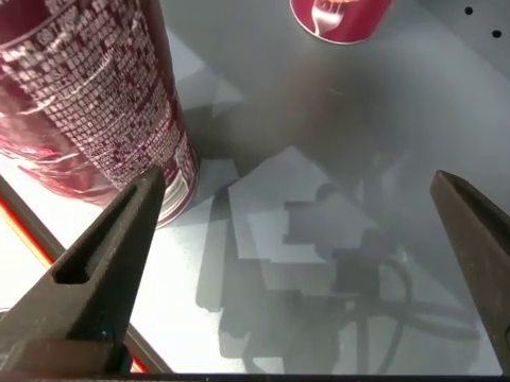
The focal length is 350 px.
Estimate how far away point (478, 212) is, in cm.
9.7
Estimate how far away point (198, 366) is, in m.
0.174
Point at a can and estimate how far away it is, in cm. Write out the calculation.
Pixel: (342, 21)
Edge pixels: (299, 22), (379, 22)
Size in the image = 379 - 299 = 80 px
Real size: about 5.3 cm
Distance from the camera = focal length * real size / size in the image = 350 * 5.3 / 80 = 23.2 cm
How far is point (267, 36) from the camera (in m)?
0.242
